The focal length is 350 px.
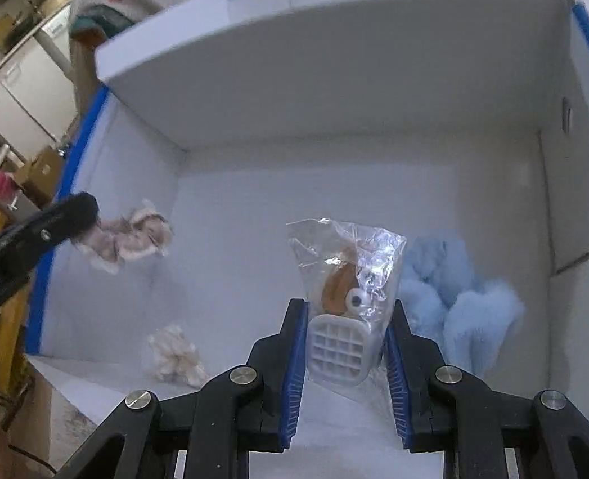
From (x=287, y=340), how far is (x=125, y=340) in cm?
23.9

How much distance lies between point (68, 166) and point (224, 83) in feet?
0.447

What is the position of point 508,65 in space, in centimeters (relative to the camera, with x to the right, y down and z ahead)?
(12.0, -10.1, 15.3)

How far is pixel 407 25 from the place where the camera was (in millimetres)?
150

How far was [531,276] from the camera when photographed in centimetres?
17.5

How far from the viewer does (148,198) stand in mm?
300

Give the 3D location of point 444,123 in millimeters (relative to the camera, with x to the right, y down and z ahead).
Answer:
(105, -83, 221)

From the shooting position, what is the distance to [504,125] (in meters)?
0.203

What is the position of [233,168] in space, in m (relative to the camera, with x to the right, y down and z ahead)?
(-0.056, -0.063, 0.304)

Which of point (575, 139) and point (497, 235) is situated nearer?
point (575, 139)

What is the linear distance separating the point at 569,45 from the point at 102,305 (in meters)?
0.357

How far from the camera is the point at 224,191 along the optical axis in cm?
30.0

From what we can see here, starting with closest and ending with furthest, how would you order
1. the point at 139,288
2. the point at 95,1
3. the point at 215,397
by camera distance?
1. the point at 215,397
2. the point at 139,288
3. the point at 95,1

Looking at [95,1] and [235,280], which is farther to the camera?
[95,1]

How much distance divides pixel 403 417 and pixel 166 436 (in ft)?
0.184

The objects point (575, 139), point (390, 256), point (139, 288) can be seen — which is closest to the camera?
point (390, 256)

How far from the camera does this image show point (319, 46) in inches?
7.10

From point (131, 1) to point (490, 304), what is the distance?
61.6cm

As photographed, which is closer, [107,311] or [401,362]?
[401,362]

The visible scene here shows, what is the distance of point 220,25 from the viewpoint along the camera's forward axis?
374mm

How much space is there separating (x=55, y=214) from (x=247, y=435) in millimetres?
142

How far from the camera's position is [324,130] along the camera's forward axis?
264 millimetres

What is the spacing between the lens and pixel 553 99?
15.7 cm
